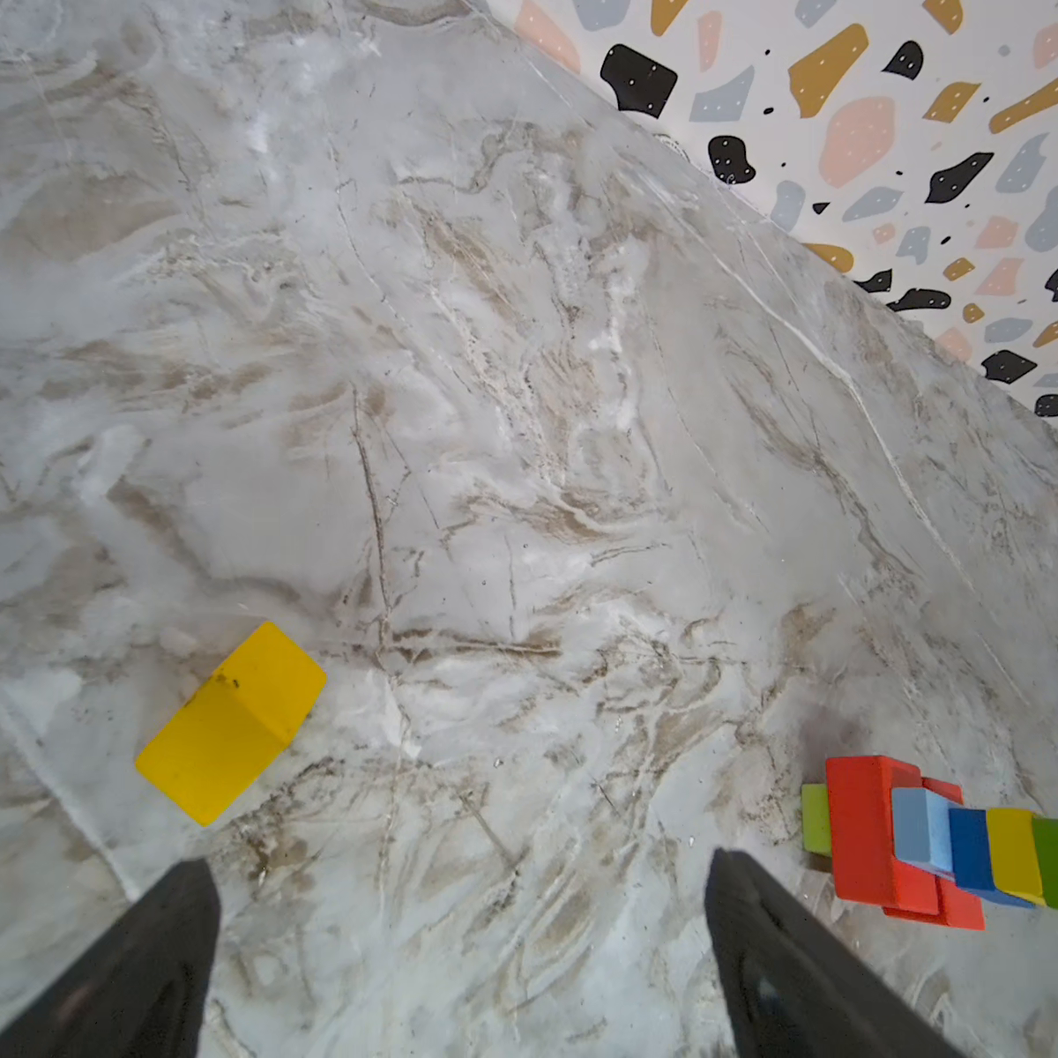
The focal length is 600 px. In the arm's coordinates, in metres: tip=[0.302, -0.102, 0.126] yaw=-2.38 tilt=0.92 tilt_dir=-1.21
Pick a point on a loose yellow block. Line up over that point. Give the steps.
Loose yellow block: pixel (232, 724)
Going straight down, the gripper lands at: (293, 850)
Error right in the image ≈ -0.026 m
Error up in the image ≈ 0.034 m
Image right, in the arm's axes = (cos(yaw), sin(yaw)) = (cos(-2.38), sin(-2.38)) = (-0.724, -0.690)
Image up, in the arm's axes = (-sin(yaw), cos(yaw)) = (0.690, -0.724)
Move = error right × image right + error up × image up = -0.026 × (-0.724, -0.690) + 0.034 × (0.690, -0.724) = (0.042, -0.007) m
Goal = tip + move = (0.302, -0.102) + (0.042, -0.007) = (0.344, -0.109) m
Distance to move = √(0.042² + (-0.007)²) = 0.043 m
Lined up before the move (within 0.02 m)? 0.043 ≥ 0.02, so no
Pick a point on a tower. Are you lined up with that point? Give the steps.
Tower: pixel (987, 852)
Going straight down, the gripper lands at: (293, 850)
Error right in the image ≈ 0.264 m
Error up in the image ≈ -0.007 m
Image right, in the arm's axes = (cos(yaw), sin(yaw)) = (cos(-2.38), sin(-2.38)) = (-0.724, -0.690)
Image up, in the arm's axes = (-sin(yaw), cos(yaw)) = (0.690, -0.724)
Move = error right × image right + error up × image up = 0.264 × (-0.724, -0.690) + (-0.007) × (0.690, -0.724) = (-0.196, -0.177) m
Goal = tip + move = (0.302, -0.102) + (-0.196, -0.177) = (0.106, -0.279) m
Distance to move = √((-0.196)² + (-0.177)²) = 0.264 m
Lined up (within 0.02 m)? 0.264 ≥ 0.02, so no
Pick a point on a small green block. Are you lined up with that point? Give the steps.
Small green block: pixel (815, 816)
Going straight down, the gripper lands at: (293, 850)
Error right in the image ≈ 0.257 m
Error up in the image ≈ 0.004 m
Image right, in the arm's axes = (cos(yaw), sin(yaw)) = (cos(-2.38), sin(-2.38)) = (-0.724, -0.690)
Image up, in the arm's axes = (-sin(yaw), cos(yaw)) = (0.690, -0.724)
Move = error right × image right + error up × image up = 0.257 × (-0.724, -0.690) + 0.004 × (0.690, -0.724) = (-0.183, -0.180) m
Goal = tip + move = (0.302, -0.102) + (-0.183, -0.180) = (0.119, -0.282) m
Distance to move = √((-0.183)² + (-0.180)²) = 0.257 m
Lined up (within 0.02 m)? 0.257 ≥ 0.02, so no
